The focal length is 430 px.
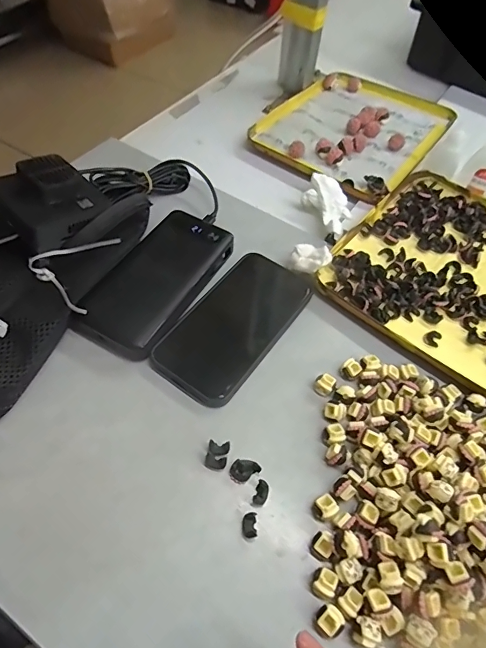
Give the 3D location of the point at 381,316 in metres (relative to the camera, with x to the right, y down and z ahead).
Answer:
(0.125, -0.007, 0.382)

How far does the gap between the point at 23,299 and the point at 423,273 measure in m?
0.37

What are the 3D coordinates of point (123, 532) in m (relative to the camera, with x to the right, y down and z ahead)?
(-0.082, 0.143, 0.291)

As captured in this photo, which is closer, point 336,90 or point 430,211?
point 430,211

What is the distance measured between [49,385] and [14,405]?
2.8cm

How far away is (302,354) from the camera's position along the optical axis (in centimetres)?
37.1

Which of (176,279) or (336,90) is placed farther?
(336,90)

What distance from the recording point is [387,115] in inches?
23.06

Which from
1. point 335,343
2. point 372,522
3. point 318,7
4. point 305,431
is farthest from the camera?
point 318,7

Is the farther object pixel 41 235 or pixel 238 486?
pixel 41 235

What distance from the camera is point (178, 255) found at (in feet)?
1.31

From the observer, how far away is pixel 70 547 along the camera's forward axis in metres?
0.28

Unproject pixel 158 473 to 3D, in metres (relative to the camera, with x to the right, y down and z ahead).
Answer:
(-0.062, 0.110, 0.311)

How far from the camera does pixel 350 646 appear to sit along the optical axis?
0.846ft

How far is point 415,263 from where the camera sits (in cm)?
43.3

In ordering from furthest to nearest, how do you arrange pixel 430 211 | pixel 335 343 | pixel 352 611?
pixel 430 211, pixel 335 343, pixel 352 611

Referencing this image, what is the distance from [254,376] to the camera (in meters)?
0.36

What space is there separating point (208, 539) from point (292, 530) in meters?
0.06

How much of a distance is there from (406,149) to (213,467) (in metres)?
0.47

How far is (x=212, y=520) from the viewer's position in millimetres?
292

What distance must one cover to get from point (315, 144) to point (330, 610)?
49.4cm

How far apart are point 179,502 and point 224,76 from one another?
623 millimetres

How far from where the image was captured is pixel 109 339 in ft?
1.15
